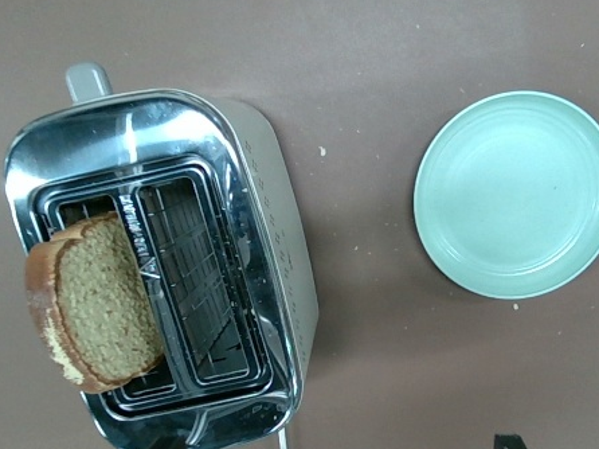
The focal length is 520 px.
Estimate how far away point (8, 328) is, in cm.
53.1
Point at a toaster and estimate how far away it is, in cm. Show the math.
Position in the image: (190, 170)
Edges: (120, 94), (223, 446)
Apparent span = √((223 - 120)² + (446 - 94)²) = 367 px
Real span ≈ 24.3 cm
Depth = focal length × real span / apparent span = 520 × 24.3 / 367 = 34.4 cm
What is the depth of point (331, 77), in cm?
48.5
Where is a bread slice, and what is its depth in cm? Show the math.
Position in the image: (89, 303)
Edges: (65, 231), (116, 386)
Apparent span = √((116 - 65)² + (386 - 231)²) = 163 px
Real span ≈ 10.1 cm
Depth = focal length × real span / apparent span = 520 × 10.1 / 163 = 32.2 cm
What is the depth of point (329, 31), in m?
0.48
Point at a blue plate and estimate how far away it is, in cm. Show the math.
Position in the image: (519, 196)
Edges: (517, 92), (517, 297)
Apparent span = 297 - 92 = 205 px
Real span ≈ 19.9 cm
Depth = focal length × real span / apparent span = 520 × 19.9 / 205 = 50.5 cm
